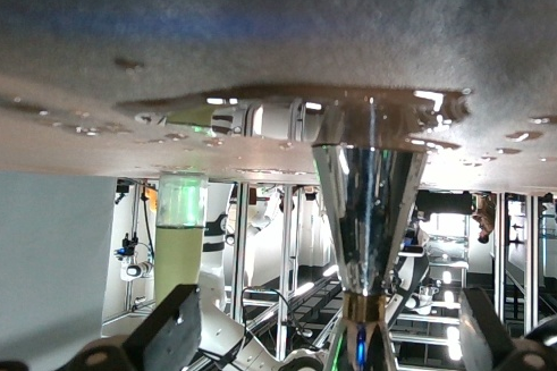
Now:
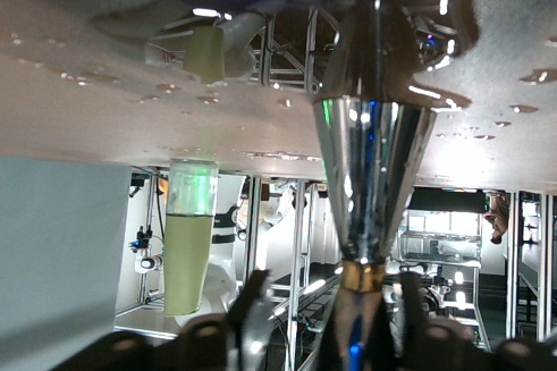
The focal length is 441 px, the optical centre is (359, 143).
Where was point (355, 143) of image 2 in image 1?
[355, 186]
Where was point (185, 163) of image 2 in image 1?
[174, 175]
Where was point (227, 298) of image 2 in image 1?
[219, 305]
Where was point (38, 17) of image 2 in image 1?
[70, 101]
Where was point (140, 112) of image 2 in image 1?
[141, 147]
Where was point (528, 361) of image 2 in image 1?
on the gripper
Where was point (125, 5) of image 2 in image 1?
[154, 97]
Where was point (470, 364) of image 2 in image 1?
on the gripper
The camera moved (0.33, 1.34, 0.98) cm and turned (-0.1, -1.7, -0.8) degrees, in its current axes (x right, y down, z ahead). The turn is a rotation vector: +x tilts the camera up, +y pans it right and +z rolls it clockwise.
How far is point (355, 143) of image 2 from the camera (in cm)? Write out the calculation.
Match in image 1: (355, 186)
Lens distortion: small
Corrected for the turn = (355, 186) rotated by (0.1, 1.7, 0.8) degrees = (367, 185)
Shift in y = 185 - 143 = 42 px
Pixels from centre = 185 - 143 = 42 px
Depth = (focal length * move down - pixels from centre * move ahead) / shift = (441 * 1.34 - 42 * 0.98) / 42 = (590.94 - 41.16) / 42 = 549.78 / 42 = 13.1 cm
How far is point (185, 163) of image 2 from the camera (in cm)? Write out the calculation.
Match in image 1: (174, 175)
Lens distortion: small
Corrected for the turn = (174, 175) rotated by (0.1, 1.7, 0.8) degrees = (189, 171)
Shift in y = 171 - 163 = 8 px, too small to triangulate
Depth ~ 67.6 cm
